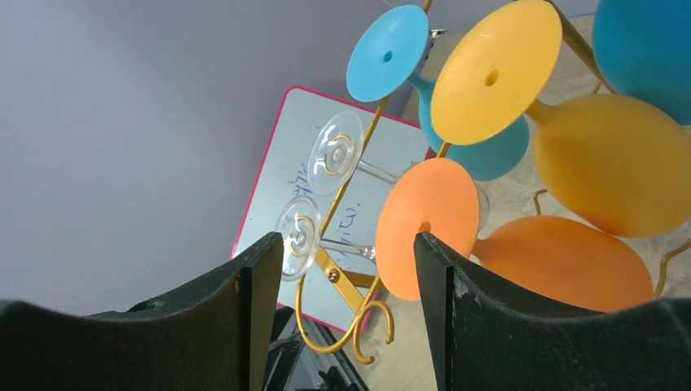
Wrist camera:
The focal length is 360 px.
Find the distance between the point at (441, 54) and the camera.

Approximately 29.5 in.

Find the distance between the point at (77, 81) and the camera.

Approximately 22.4 in.

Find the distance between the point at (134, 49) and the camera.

Approximately 23.1 in.

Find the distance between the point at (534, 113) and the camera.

Approximately 7.5 in.

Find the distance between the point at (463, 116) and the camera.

Approximately 7.0 in.

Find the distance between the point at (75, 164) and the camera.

Approximately 23.6 in.

